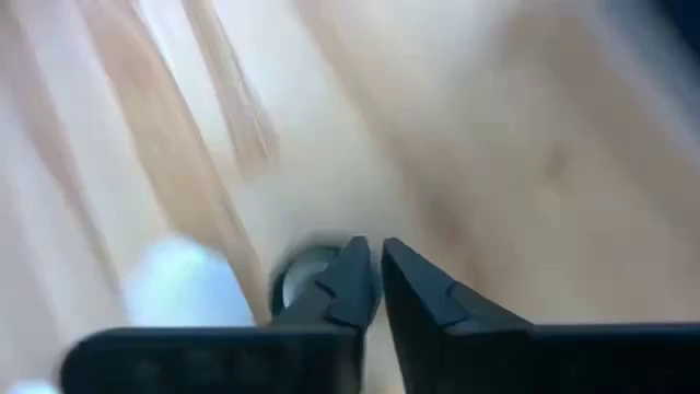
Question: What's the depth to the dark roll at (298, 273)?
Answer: The distance from the camera to the dark roll at (298, 273) is 20.4 cm.

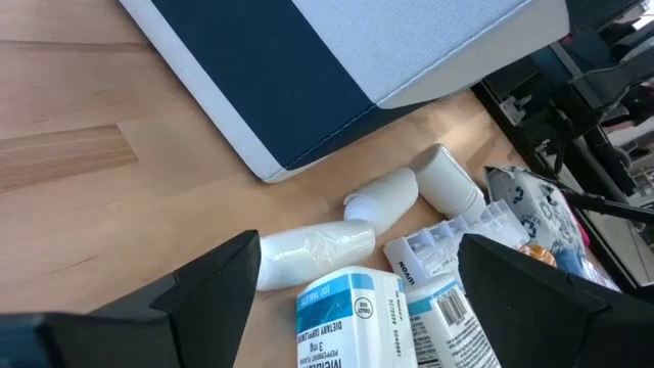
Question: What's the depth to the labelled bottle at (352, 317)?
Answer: The distance from the camera to the labelled bottle at (352, 317) is 13.5 cm.

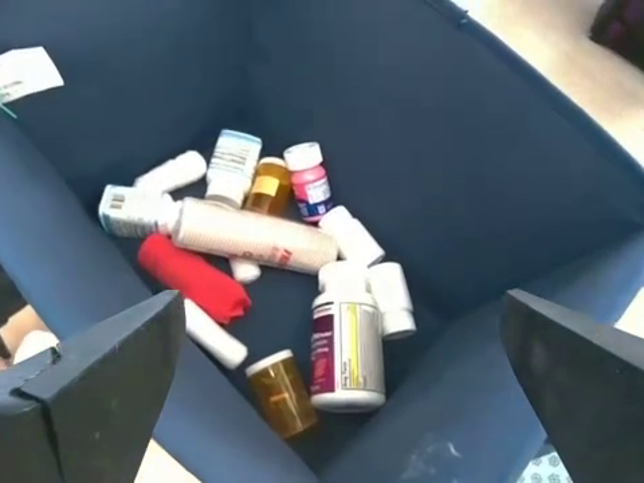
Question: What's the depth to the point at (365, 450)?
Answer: The distance from the camera to the point at (365, 450) is 32.4 cm.

